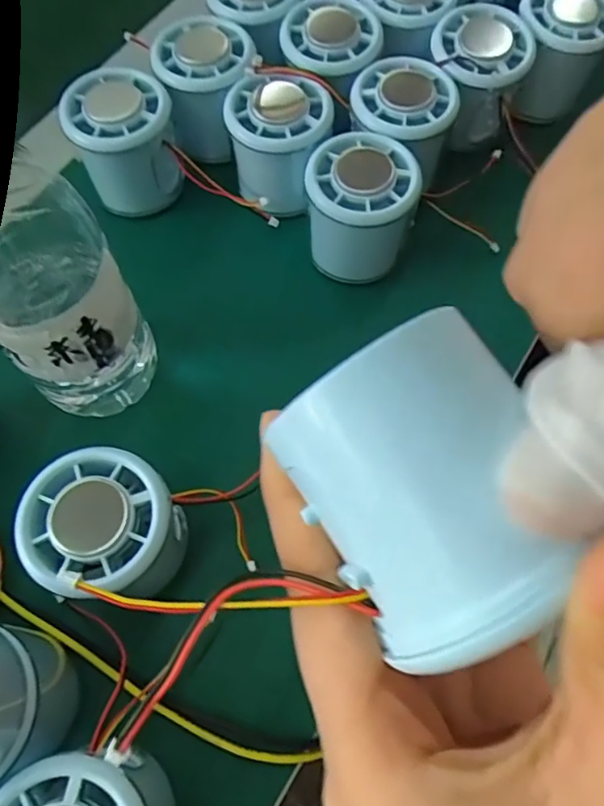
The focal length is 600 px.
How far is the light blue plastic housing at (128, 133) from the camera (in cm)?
34.4
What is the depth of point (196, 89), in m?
0.329
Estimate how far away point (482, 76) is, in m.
0.329
